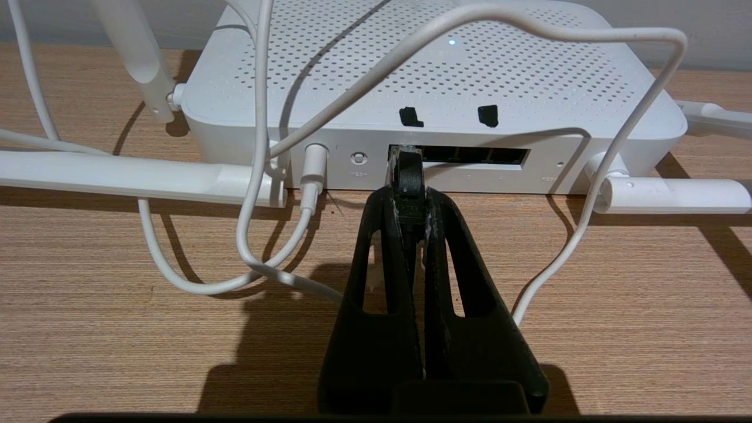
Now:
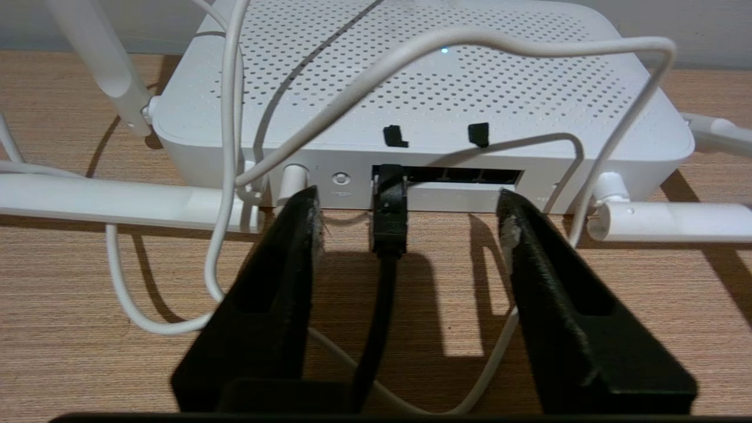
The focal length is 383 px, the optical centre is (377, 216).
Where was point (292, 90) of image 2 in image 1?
[312, 76]
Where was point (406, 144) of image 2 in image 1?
[421, 124]
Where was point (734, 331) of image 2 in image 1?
[727, 307]
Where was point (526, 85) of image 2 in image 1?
[529, 73]
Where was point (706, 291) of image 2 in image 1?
[704, 268]
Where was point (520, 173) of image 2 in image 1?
[527, 152]
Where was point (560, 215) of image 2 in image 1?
[564, 195]
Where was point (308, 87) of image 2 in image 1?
[327, 73]
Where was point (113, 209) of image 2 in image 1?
[146, 183]
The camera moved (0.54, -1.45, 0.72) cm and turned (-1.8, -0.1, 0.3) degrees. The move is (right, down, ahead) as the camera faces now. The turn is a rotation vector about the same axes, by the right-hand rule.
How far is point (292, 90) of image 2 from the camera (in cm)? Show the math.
In image 1: (312, 76)
Lens distortion: small
With the camera's turn undone = (312, 76) rotated by (1.8, 0.1, -0.3) degrees = (311, 63)
Shift in y = 63 - 90 = -27 px
Pixels from centre = 63 - 216 = -153 px
Depth = (focal length × move down - pixels from centre × move ahead) / shift = (383 × (-1.45) - (-153) × 0.72) / (-27) = (-555.35 - (-110.16)) / (-27) = -445.19 / (-27) = 16.5 cm
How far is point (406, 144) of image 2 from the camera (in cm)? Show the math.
In image 1: (421, 124)
Lens distortion: small
With the camera's turn undone = (421, 124) rotated by (1.8, 0.1, -0.3) degrees = (422, 111)
Shift in y = 111 - 144 = -33 px
Pixels from centre = 111 - 216 = -105 px
Depth = (focal length × move down - pixels from centre × move ahead) / shift = (383 × (-1.45) - (-105) × 0.72) / (-33) = (-555.35 - (-75.6)) / (-33) = -479.75 / (-33) = 14.5 cm
